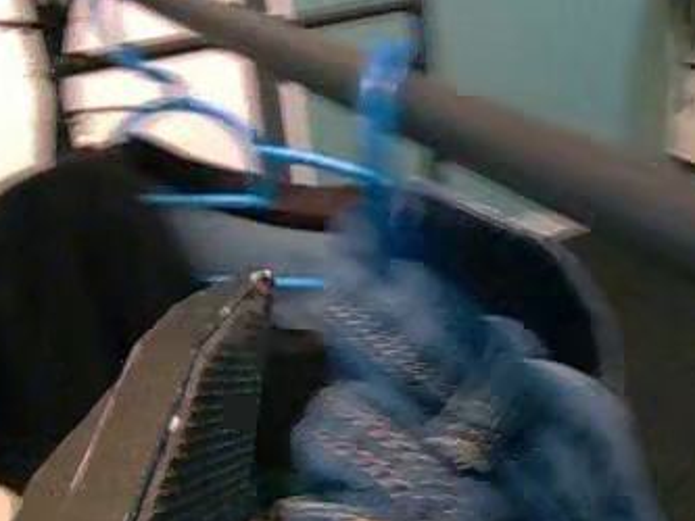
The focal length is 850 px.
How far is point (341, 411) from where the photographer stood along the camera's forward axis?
0.683ft

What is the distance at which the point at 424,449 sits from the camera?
0.200m

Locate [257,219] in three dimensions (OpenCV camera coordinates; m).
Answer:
(-0.042, -0.020, 0.415)

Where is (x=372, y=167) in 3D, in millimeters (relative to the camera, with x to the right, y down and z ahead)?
(6, -23, 212)

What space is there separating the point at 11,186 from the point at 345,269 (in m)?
0.289

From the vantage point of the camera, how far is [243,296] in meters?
0.102

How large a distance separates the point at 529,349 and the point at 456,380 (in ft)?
0.068

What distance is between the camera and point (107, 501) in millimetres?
75

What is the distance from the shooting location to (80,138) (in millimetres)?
587

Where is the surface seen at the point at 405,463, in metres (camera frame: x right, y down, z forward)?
(0.014, 0.046, 0.198)

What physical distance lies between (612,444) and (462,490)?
0.153 feet

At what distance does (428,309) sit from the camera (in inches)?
8.32

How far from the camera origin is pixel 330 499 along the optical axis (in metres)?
0.198

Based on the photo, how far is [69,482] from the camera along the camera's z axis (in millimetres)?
81

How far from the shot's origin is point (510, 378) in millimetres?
204
